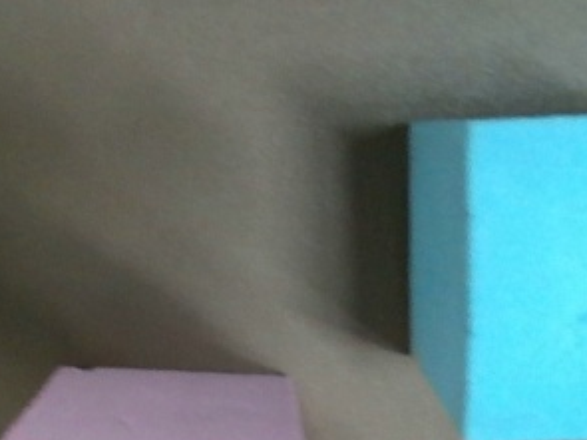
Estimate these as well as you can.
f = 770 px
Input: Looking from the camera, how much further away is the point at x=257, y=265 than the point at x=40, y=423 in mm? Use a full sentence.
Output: Relative to the camera, the point at x=257, y=265 is deeper than the point at x=40, y=423 by 40 millimeters.
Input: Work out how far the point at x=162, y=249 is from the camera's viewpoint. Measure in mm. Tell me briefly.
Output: The point at x=162, y=249 is at a depth of 198 millimeters.
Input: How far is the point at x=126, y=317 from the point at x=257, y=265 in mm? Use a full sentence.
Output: A straight line from the point at x=126, y=317 to the point at x=257, y=265 would be 37 millimeters long.
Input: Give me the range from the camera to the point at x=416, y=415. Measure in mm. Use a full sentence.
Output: The estimated depth of the point at x=416, y=415 from the camera is 206 millimeters.
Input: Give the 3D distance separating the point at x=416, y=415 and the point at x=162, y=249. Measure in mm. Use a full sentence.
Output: The point at x=416, y=415 and the point at x=162, y=249 sit about 81 millimeters from each other.
